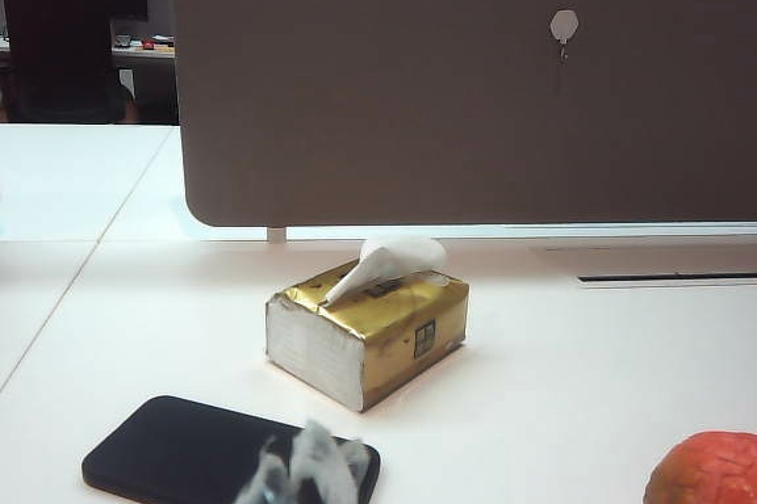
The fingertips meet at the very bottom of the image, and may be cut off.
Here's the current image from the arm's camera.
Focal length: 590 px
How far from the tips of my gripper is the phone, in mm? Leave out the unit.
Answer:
281
